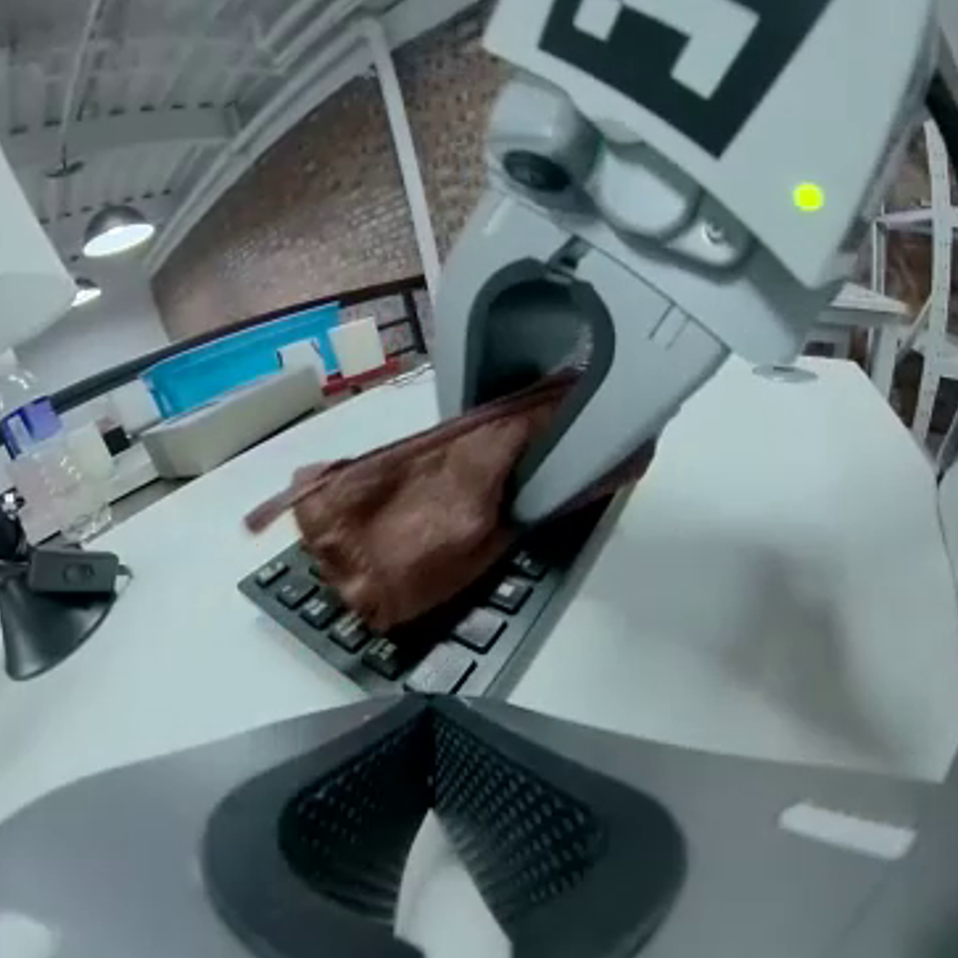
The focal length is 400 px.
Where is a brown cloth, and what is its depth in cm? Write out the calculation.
Pixel: (405, 523)
Endpoints: (406, 438), (462, 589)
Size in the image = sqrt((462 - 406)^2 + (589 - 438)^2) = 161 px
Physical size: about 5.5 cm
Distance from the camera = focal length * physical size / size in the image = 400 * 5.5 / 161 = 13.7 cm
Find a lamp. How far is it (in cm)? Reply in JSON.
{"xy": [117, 230], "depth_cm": 201.2}
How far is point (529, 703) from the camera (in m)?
0.119
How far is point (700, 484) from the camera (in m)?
0.197
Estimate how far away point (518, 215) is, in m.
0.111
